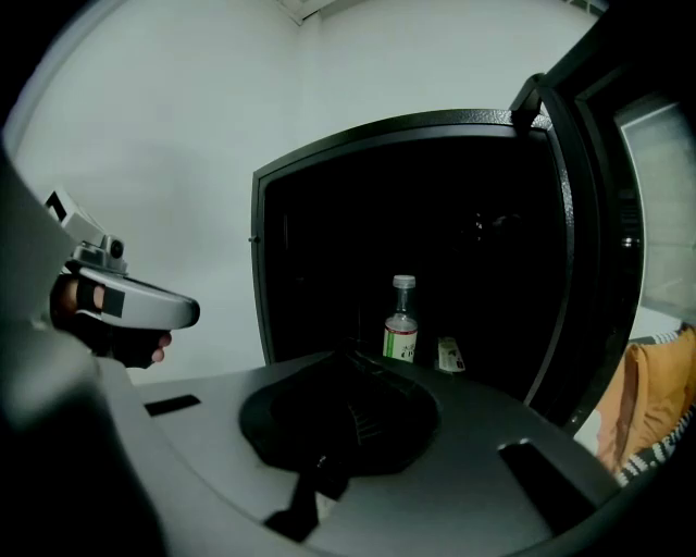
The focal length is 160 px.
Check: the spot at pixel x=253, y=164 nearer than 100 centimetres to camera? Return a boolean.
True
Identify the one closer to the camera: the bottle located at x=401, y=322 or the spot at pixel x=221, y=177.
The bottle located at x=401, y=322
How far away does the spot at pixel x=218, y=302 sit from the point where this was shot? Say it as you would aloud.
Forty-five centimetres
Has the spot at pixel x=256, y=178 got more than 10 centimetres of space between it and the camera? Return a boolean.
True
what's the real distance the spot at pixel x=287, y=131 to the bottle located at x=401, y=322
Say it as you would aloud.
Eighty-two centimetres
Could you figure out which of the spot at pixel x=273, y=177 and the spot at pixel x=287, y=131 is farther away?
The spot at pixel x=287, y=131
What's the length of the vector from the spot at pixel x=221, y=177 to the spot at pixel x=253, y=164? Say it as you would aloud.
Fifteen centimetres
